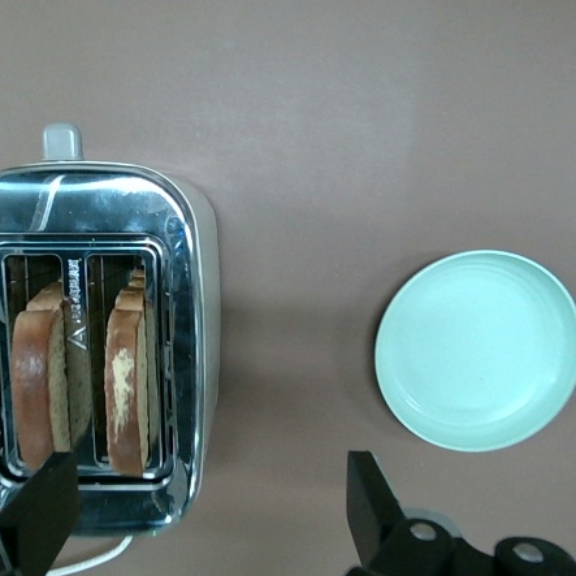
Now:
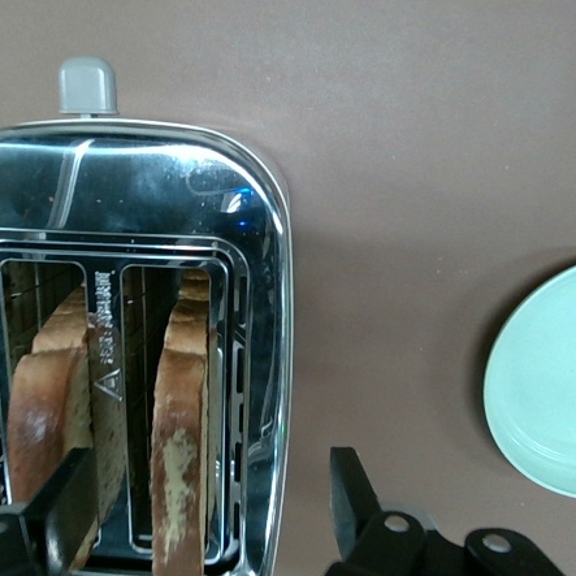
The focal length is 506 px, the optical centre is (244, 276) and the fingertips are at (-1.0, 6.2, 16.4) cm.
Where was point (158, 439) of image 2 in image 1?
[109, 356]
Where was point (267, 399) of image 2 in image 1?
[186, 343]
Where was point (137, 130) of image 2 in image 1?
[94, 167]
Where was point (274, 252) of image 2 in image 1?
[187, 243]
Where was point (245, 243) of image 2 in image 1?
[166, 237]
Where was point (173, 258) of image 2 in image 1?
[120, 248]
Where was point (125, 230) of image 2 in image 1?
[87, 231]
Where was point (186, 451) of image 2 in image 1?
[127, 363]
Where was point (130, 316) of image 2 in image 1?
[93, 297]
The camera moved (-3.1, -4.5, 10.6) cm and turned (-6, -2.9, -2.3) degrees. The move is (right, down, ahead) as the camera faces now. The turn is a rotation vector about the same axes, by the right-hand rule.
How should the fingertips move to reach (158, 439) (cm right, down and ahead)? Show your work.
In image 1: (109, 356)
Lens distortion: small
Corrected for the turn = (109, 356) rotated by (6, 2.9, 2.3) degrees = (135, 297)
Disparity in y = 297 - 439 = -142 px
Pixels from centre = 297 - 276 = 21 px
Depth = (focal length * move down - pixels from centre * move ahead) / disparity = (506 * (-4.5) - 21 * 10.6) / (-142) = (-2277 - 222.6) / (-142) = -2499.6 / (-142) = 17.6 cm
Right of the camera = (x - centre x) * depth / focal length = (158 - 244) * 17.6 / 506 = -3.0 cm
Down from the camera = (y - centre y) * depth / focal length = (439 - 276) * 17.6 / 506 = 5.7 cm
From the fingertips = (right, down, depth) - fingertips = (-3.0, 5.7, 17.6) - (-1.0, 6.2, 16.4) = (-2.0, -0.5, 1.2) cm
Is that point where the fingertips would close? maybe
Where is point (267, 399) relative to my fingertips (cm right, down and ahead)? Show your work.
In image 1: (186, 343)
Lens distortion: small
Corrected for the turn = (186, 343) rotated by (6, 2.9, 2.3) degrees = (211, 288)
Disparity in y = 288 - 399 = -111 px
Pixels from centre = 288 - 276 = 12 px
Depth = (focal length * move down - pixels from centre * move ahead) / disparity = (506 * (-4.5) - 12 * 10.6) / (-111) = (-2277 - 127.2) / (-111) = -2404.2 / (-111) = 21.7 cm
Right of the camera = (x - centre x) * depth / focal length = (267 - 244) * 21.7 / 506 = 1.0 cm
Down from the camera = (y - centre y) * depth / focal length = (399 - 276) * 21.7 / 506 = 5.3 cm
From the fingertips = (right, down, depth) - fingertips = (1.0, 5.3, 21.7) - (-1.0, 6.2, 16.4) = (2.0, -0.9, 5.3) cm
Is that point where the fingertips would close? no
